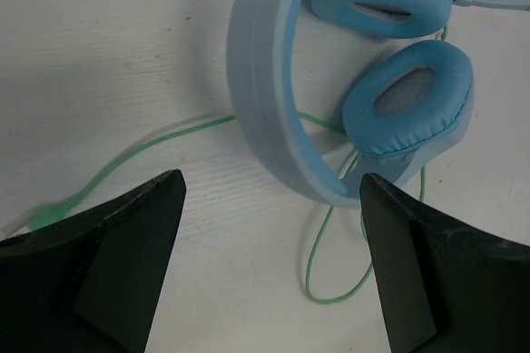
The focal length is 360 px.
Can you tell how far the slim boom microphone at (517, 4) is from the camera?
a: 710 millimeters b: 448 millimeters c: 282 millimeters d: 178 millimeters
c
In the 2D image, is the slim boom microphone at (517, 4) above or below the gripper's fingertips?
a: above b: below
a
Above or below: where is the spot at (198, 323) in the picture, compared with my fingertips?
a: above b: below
b
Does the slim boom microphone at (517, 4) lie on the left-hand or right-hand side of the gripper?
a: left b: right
b
